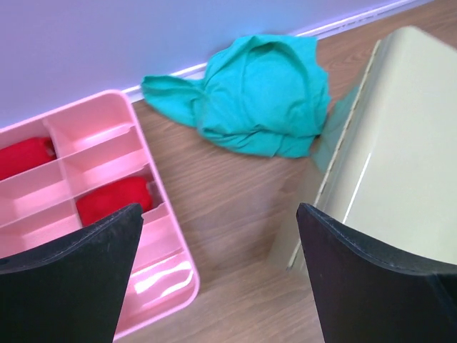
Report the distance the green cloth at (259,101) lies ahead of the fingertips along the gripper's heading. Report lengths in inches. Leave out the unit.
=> 11.0
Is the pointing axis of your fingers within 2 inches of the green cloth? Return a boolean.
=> false
